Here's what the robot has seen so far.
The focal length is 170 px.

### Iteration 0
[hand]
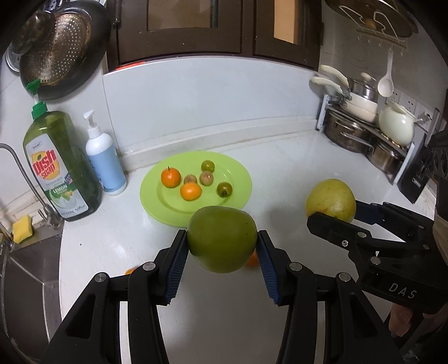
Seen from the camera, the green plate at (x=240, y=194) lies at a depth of 12.5in.
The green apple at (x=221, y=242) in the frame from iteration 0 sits 3.8in from the camera.

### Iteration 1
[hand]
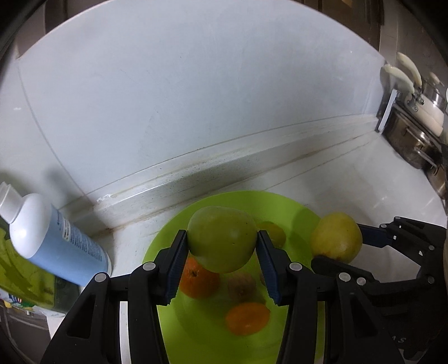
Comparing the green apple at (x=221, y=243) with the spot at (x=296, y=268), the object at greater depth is the green apple at (x=221, y=243).

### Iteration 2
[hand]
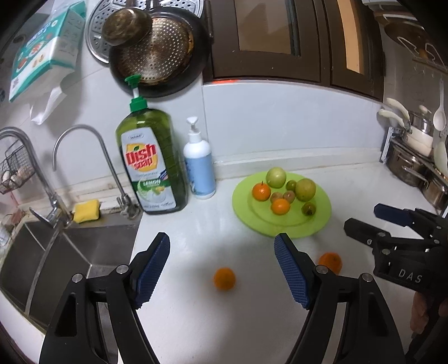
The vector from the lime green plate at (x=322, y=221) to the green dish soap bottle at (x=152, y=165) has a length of 13.5in.
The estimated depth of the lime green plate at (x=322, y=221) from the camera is 11.6in.

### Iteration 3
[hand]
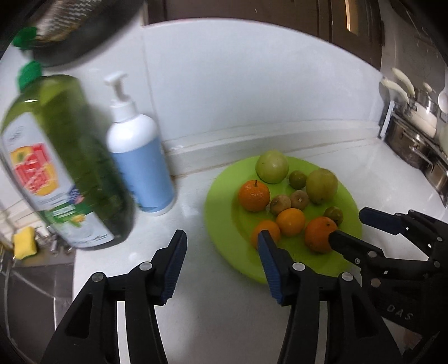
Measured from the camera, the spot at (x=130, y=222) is 8.5in away.
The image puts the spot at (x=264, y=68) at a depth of 8.7in.
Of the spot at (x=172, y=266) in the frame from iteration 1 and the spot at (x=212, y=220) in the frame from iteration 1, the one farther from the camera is the spot at (x=212, y=220) in the frame from iteration 1.
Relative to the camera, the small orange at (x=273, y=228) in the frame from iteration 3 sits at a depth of 7.0in.
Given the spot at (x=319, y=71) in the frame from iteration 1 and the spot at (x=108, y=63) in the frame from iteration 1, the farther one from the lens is the spot at (x=319, y=71) in the frame from iteration 1.
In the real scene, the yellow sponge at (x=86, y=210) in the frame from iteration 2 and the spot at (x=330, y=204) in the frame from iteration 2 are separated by 25.0in, point to point.
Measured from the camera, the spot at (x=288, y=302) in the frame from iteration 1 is 2.5in away.
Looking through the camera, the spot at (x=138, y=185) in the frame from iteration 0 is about 13.9in away.
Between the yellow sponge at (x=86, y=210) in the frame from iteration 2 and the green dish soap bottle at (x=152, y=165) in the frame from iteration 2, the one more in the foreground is the green dish soap bottle.
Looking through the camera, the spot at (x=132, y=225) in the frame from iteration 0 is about 10.9in away.
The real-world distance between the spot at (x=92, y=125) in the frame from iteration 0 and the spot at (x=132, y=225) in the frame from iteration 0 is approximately 8.0in.
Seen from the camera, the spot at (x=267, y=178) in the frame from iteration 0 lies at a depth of 14.9in.
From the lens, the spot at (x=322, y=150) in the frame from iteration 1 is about 11.5in away.
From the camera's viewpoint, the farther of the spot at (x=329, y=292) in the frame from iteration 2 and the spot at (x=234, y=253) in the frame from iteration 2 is the spot at (x=234, y=253) in the frame from iteration 2.
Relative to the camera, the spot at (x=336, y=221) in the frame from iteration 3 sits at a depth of 7.2in.
